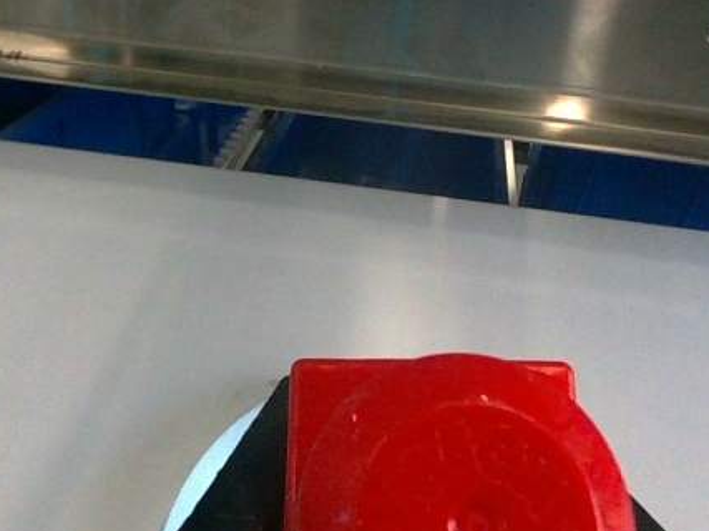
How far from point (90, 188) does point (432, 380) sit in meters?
0.45

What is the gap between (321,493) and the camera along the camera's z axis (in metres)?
0.06

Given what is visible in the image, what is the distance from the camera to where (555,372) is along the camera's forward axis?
7.5 centimetres

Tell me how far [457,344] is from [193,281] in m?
0.17

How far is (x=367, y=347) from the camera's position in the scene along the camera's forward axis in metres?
0.39

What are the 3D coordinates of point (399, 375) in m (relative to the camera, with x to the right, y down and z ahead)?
(0.005, 0.012, 0.071)

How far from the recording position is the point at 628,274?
43.7cm

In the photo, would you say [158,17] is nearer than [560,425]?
No

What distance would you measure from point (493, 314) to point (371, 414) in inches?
13.76

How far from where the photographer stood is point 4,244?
1.399ft

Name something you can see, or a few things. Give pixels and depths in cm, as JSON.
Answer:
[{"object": "small glossy red plastic brick", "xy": [452, 495], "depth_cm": 6.3}, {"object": "white table", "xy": [14, 321], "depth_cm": 38.4}]

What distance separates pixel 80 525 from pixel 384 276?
0.722 ft

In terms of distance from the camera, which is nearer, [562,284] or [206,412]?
[206,412]

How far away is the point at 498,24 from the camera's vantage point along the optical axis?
13.64 inches

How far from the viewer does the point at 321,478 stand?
0.06 metres

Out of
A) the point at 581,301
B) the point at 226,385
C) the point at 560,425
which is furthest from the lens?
the point at 581,301

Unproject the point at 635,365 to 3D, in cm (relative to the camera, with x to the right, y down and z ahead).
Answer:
(16.2, 5.8, 38.5)

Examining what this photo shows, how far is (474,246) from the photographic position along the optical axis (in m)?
0.45
